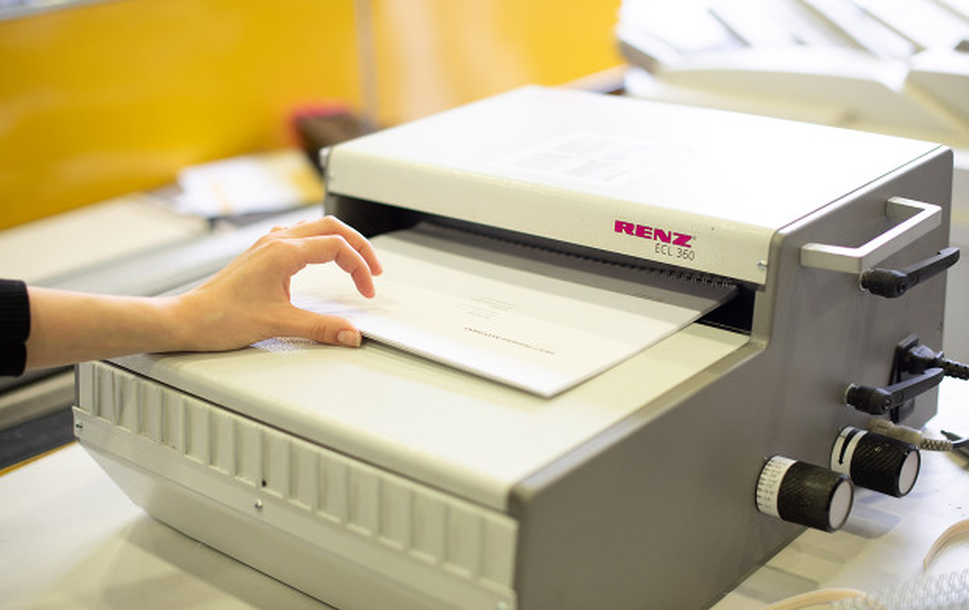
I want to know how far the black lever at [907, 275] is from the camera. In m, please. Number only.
1.047
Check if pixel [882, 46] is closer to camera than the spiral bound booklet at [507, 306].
no
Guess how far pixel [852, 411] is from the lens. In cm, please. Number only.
112.0
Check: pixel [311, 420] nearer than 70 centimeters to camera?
no
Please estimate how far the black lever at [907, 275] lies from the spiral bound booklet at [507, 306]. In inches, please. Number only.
10.0
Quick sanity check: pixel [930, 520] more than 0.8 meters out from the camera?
yes
